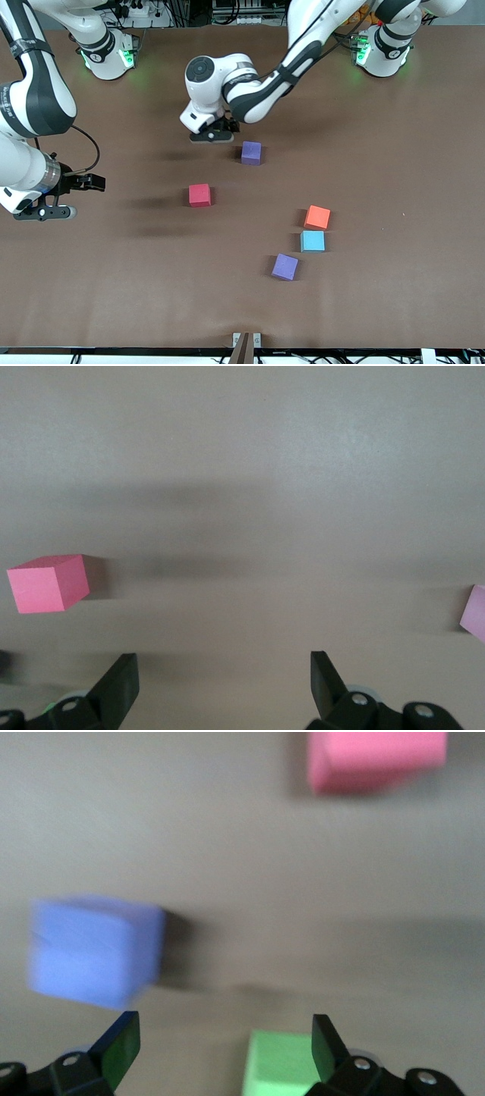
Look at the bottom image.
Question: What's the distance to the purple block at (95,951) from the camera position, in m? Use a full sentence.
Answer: In this image, the depth of the purple block at (95,951) is roughly 0.165 meters.

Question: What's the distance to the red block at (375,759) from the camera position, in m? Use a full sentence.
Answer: In this image, the depth of the red block at (375,759) is roughly 0.154 meters.

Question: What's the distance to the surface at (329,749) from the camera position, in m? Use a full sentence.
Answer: In this image, the depth of the surface at (329,749) is roughly 0.154 meters.

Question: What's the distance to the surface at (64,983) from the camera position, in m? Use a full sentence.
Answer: In this image, the depth of the surface at (64,983) is roughly 0.169 meters.

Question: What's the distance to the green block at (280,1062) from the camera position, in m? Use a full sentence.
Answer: In this image, the depth of the green block at (280,1062) is roughly 0.202 meters.

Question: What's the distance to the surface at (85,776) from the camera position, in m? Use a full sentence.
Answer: In this image, the depth of the surface at (85,776) is roughly 0.212 meters.

